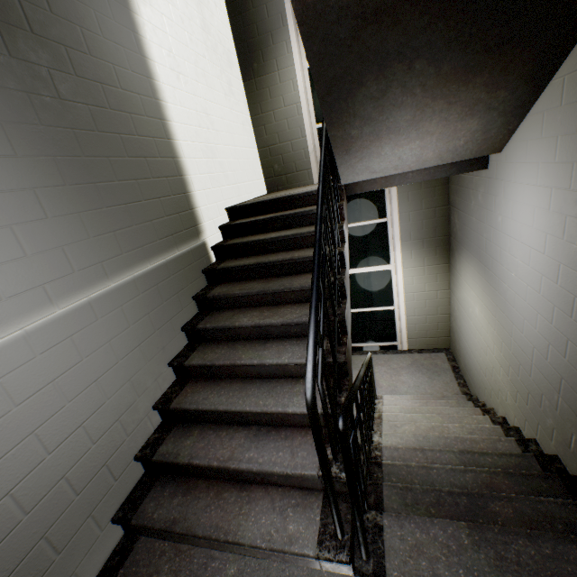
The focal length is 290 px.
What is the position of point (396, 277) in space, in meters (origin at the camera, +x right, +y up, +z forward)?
(2.04, 0.21, 5.47)

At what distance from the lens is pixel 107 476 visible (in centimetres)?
185

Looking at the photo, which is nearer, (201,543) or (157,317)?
(201,543)

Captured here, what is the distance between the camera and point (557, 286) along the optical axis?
6.84 ft

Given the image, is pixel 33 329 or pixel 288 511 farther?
pixel 288 511

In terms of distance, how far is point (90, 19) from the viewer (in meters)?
2.06

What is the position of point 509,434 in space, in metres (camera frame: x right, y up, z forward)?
(2.23, -1.47, 2.91)

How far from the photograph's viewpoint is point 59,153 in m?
1.76

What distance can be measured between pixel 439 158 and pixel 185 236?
259 cm

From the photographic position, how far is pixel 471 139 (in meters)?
2.51

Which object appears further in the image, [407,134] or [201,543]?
[407,134]

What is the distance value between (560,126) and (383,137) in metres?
1.13

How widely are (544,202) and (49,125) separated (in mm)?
3369

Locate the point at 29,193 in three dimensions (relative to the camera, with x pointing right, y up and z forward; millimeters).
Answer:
(-1421, 522, 1582)

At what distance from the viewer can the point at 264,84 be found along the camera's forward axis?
464 cm

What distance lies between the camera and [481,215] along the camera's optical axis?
3363mm

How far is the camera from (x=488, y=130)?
2406 mm

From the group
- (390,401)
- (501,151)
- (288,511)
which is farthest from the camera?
(390,401)

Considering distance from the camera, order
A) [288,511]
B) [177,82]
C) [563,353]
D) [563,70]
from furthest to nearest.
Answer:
[177,82] > [563,353] > [563,70] > [288,511]

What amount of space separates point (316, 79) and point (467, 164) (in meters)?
2.15

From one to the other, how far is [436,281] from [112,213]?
5070 mm

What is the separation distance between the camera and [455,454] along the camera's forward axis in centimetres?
248

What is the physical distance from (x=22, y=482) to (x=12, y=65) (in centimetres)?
218
